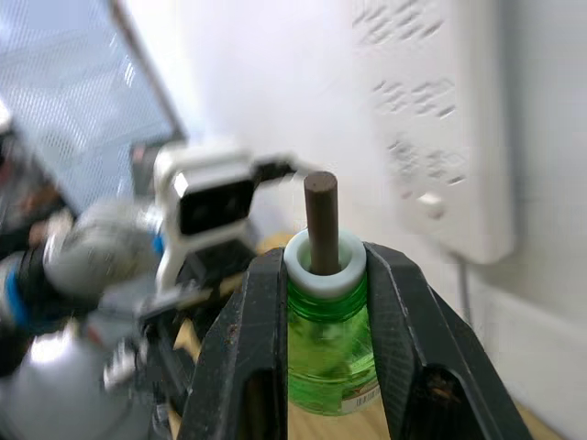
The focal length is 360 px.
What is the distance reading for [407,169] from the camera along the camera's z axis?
0.241m

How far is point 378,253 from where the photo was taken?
8.8cm

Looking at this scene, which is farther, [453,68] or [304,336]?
[453,68]

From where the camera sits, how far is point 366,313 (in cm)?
9.2

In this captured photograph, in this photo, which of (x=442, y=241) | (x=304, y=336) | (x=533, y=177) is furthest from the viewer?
(x=442, y=241)

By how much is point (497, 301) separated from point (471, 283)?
22mm

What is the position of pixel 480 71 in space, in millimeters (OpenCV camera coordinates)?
(86, -67, 163)

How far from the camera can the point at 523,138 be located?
18.8cm

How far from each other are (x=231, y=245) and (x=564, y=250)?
0.636 ft

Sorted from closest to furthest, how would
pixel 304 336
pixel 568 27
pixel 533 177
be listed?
pixel 304 336
pixel 568 27
pixel 533 177

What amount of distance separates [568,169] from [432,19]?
101 millimetres

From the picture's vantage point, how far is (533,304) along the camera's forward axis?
0.242 metres

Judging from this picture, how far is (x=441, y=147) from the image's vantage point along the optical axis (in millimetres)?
204

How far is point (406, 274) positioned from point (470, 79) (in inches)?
5.26

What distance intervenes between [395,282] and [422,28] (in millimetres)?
153

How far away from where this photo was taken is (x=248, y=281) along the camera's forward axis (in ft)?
0.255

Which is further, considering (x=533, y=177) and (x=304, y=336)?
(x=533, y=177)

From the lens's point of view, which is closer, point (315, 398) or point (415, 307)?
point (415, 307)

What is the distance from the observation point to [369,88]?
23.6 centimetres

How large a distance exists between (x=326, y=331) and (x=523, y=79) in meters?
0.162

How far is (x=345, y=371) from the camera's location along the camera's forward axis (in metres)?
0.095

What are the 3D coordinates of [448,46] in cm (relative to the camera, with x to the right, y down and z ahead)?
(7.3, -8.2, 16.9)

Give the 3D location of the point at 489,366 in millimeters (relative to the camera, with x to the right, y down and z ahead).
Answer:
(33, 25, 61)
